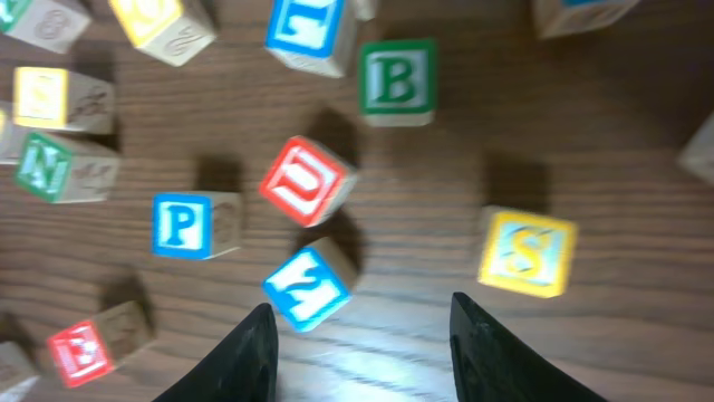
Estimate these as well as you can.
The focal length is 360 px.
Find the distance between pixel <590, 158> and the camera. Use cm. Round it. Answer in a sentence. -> In this image, the depth of pixel <590, 158> is roughly 16 cm.
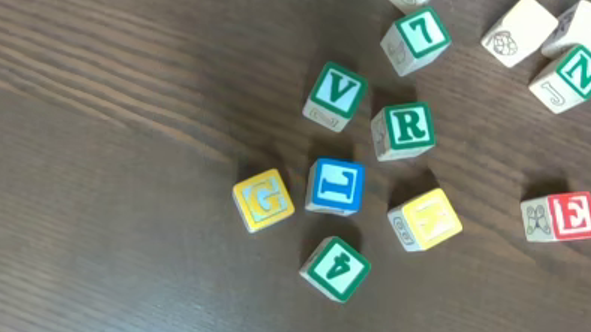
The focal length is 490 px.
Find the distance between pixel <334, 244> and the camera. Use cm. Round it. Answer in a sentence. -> In this image, the depth of pixel <334, 244> is roughly 30 cm.
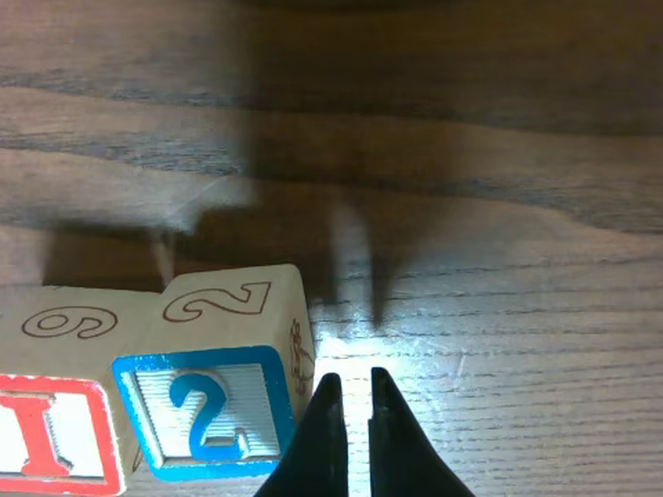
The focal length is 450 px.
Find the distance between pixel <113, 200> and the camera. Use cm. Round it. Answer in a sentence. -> In this image, the depth of pixel <113, 200> is roughly 10 cm.
